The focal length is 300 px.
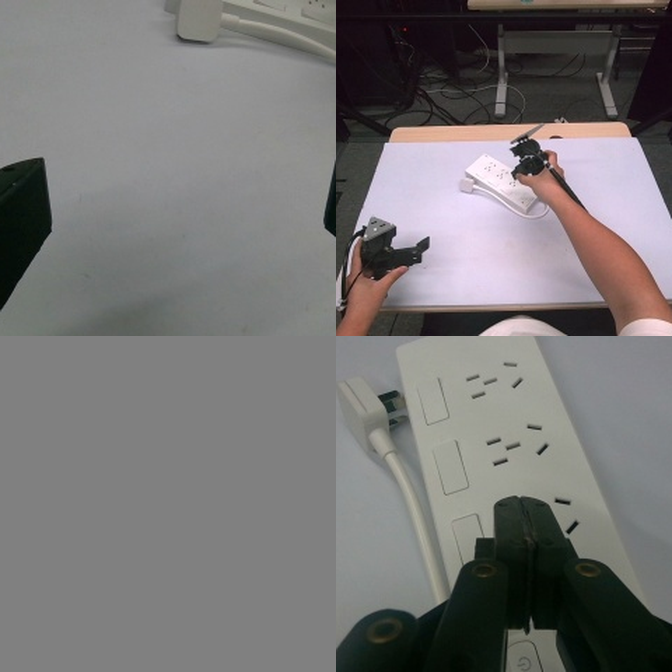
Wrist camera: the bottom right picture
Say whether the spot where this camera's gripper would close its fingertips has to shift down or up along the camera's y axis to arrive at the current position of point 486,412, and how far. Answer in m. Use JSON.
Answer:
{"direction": "up", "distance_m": 0.060}

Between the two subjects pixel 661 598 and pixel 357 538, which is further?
pixel 357 538

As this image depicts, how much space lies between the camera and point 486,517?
0.503 feet

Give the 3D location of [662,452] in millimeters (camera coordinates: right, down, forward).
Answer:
(91, -29, 177)

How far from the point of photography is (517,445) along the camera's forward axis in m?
0.162

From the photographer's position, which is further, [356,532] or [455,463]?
[356,532]

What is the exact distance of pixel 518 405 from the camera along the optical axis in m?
0.169

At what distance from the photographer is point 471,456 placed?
0.536 feet

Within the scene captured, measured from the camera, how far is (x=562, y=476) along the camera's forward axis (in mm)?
155

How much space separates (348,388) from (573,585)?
0.564ft

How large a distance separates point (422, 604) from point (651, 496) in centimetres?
14.2

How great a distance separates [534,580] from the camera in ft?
0.263

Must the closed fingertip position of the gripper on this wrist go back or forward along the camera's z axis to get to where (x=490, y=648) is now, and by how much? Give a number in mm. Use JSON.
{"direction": "back", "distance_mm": 60}

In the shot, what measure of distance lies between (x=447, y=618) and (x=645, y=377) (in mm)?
195

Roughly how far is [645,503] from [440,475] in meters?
0.114

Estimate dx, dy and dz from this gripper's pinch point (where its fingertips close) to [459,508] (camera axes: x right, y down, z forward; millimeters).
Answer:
(-27, -6, 44)

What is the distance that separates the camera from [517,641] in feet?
0.442

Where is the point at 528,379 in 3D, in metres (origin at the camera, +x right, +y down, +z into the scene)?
(0.014, -0.070, 0.173)

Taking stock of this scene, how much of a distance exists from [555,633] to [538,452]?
0.088 metres

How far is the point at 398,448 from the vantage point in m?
0.198

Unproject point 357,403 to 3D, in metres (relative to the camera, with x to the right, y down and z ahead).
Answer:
(-0.083, -0.057, 0.168)

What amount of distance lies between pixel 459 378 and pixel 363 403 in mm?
57

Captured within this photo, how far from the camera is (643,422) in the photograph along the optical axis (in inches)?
7.25

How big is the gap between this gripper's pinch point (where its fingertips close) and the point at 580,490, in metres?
0.054

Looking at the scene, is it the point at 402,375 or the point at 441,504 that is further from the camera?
the point at 402,375
